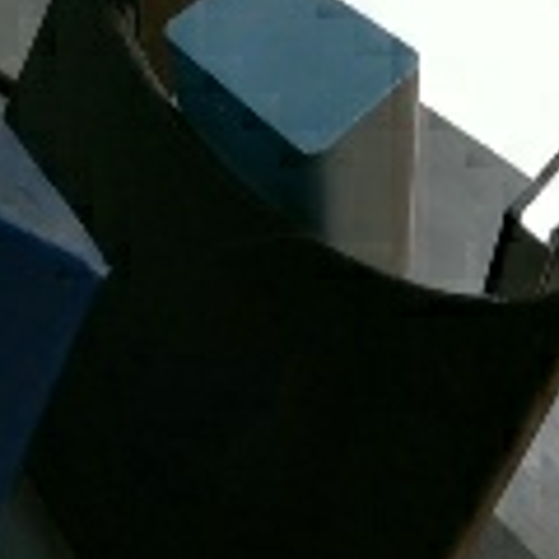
Input: which of the spot at pixel x=244, y=137 and the spot at pixel x=104, y=11 does the camera see from farther away
1: the spot at pixel x=104, y=11 2: the spot at pixel x=244, y=137
Output: 1
Input: Give an estimate of the distance between the spot at pixel x=104, y=11 and the spot at pixel x=179, y=510.
1: 15.6 centimeters 2: 7.6 centimeters 3: 5.3 centimeters 4: 10.9 centimeters
Output: 2
Input: If I drew a straight line from the spot at pixel x=556, y=309 to the spot at pixel x=142, y=510, how long would it be?
1: 7.0 centimeters 2: 3.8 centimeters 3: 2.1 centimeters 4: 12.9 centimeters
Output: 1
Input: Identify the one closer to the camera: the spot at pixel x=556, y=309 or the spot at pixel x=179, y=510.
1: the spot at pixel x=179, y=510 2: the spot at pixel x=556, y=309
Output: 2
Input: Where along the depth axis is the spot at pixel x=142, y=510, counting from the camera?
1: 19.2 centimeters 2: 7.6 centimeters 3: 12.1 centimeters 4: 4.8 centimeters
Output: 3
Input: From this vantage point, how far off is the spot at pixel x=211, y=137?
1: 13.2 centimeters 2: 6.8 centimeters 3: 3.4 centimeters 4: 1.8 centimeters
Output: 1
